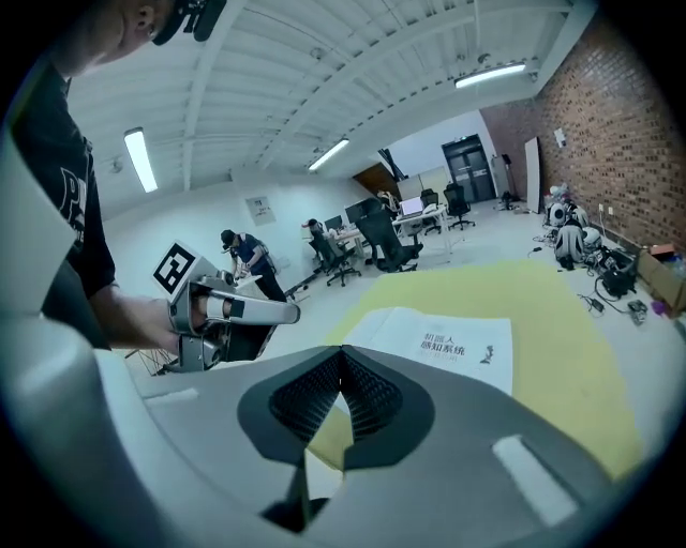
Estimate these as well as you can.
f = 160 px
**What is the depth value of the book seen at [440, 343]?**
That's 25.8 cm.

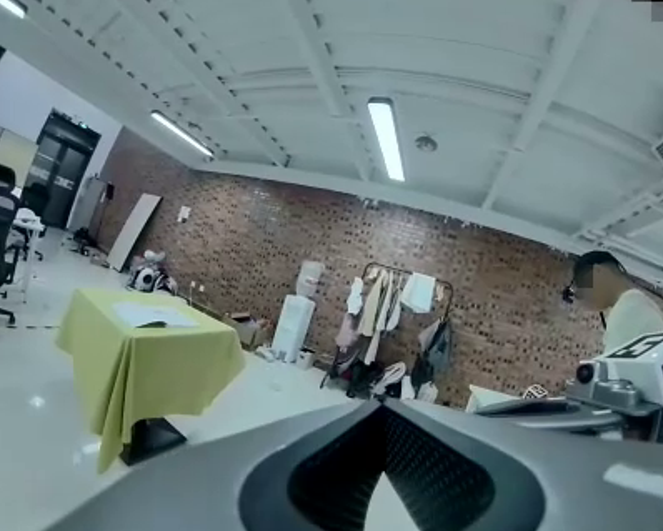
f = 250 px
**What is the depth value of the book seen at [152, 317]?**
That's 102.4 cm.

